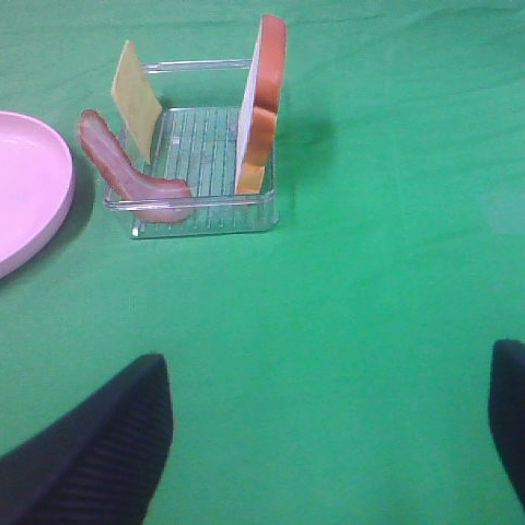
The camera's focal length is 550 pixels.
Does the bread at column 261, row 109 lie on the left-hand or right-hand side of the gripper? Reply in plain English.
Should be left.
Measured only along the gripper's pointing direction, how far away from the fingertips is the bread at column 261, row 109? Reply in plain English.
I'd say 31.5 cm.
